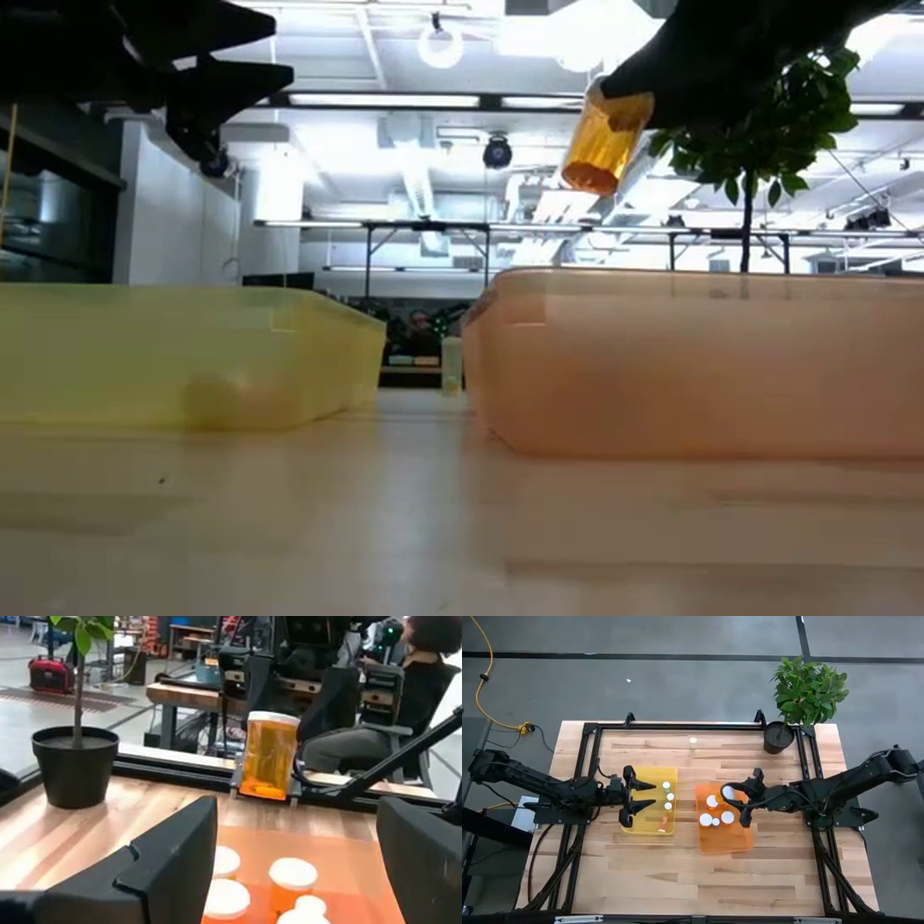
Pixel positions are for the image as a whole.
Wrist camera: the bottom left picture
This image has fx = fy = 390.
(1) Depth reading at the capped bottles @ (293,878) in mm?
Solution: 375
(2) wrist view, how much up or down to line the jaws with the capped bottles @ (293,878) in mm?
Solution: down by 190
